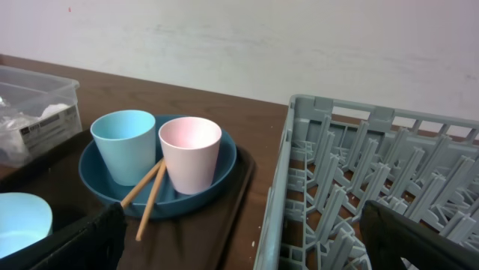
Query: How deep is the white-and-pale-blue bowl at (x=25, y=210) relative to the fingertips, in the gripper's pointing direction in m? Just the number.
Result: 0.112
Query: Along the gripper's axis, how far is the pink cup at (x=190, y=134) ahead of the jaws in m? Just the number.
Result: 0.224
Query: Estimate how far the white-and-pale-blue bowl sits to the left or right of the gripper tips. Report lengths in m. Just the number. Positive means right.
Result: -0.210
Query: State the lateral offset of the pink cup with respect to the gripper tips. Report lengths in m. Just the number. Use signs: + is right.
Result: -0.064
